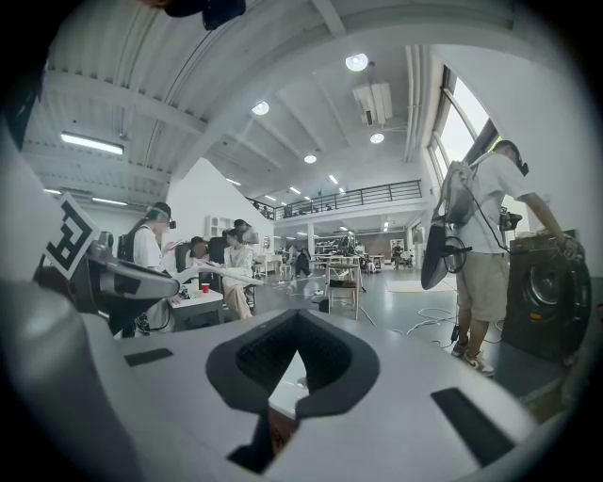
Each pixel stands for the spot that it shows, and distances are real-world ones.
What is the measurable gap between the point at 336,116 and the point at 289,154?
3.02m

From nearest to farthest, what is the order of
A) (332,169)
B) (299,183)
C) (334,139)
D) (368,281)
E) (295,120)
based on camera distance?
(368,281)
(295,120)
(334,139)
(332,169)
(299,183)

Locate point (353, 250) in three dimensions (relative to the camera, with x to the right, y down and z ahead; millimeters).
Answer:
(907, 196, 2384)

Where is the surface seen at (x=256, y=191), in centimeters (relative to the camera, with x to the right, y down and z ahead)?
(-288.4, -311.4, 876.6)

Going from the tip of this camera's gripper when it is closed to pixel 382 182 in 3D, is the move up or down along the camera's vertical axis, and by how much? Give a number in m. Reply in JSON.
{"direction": "up", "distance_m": 2.487}

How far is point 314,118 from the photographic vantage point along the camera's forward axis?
4480 mm

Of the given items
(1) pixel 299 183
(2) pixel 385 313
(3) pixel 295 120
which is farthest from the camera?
(1) pixel 299 183

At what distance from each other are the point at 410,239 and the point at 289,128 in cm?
706.7

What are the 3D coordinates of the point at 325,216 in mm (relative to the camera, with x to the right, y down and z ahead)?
(1074, -1007, 6245)

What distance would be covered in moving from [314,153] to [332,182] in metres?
1.68

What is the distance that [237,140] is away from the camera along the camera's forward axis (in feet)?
17.25

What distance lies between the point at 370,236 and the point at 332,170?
3.74 m

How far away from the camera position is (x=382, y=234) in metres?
6.20

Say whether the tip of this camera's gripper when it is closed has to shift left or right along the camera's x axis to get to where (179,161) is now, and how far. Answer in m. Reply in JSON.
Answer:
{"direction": "left", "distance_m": 2.250}

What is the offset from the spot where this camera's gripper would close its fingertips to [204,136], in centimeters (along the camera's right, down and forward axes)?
(-126.6, -141.2, 132.5)

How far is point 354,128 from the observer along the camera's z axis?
14.980ft

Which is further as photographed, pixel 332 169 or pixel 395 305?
pixel 332 169

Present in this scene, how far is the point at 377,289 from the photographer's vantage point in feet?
8.81

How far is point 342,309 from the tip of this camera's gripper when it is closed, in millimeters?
2074

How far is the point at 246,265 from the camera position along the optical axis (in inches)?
65.82

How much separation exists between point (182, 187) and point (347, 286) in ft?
13.53

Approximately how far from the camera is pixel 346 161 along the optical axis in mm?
6085

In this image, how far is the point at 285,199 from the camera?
861.1cm

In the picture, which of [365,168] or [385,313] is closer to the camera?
[385,313]

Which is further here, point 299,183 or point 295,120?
point 299,183

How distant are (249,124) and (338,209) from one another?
16.946 ft

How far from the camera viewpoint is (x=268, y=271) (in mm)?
5322
